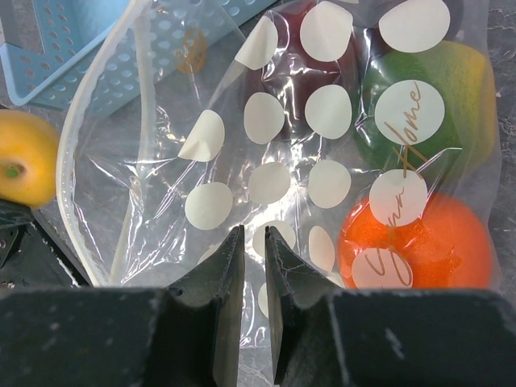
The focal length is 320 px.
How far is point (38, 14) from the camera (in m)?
0.307
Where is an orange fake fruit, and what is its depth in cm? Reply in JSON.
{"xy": [441, 250], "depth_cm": 14.3}
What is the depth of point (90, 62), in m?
0.234
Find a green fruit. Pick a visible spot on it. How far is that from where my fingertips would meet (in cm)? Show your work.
Where the fingertips would meet: pixel (254, 230), depth ≈ 14.9 cm
Green fruit: pixel (454, 68), depth ≈ 13.5 cm
Ahead = object depth - fingertip depth = 13.5 - 14.9 = -1.4 cm
Right of the fingertips ≈ 8.7 cm
Down from the fingertips ≈ -7.2 cm
Distance = √(ahead² + right² + down²) = √((-1.4)² + 8.7² + (-7.2)²) = 11.4 cm
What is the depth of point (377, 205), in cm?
15.7
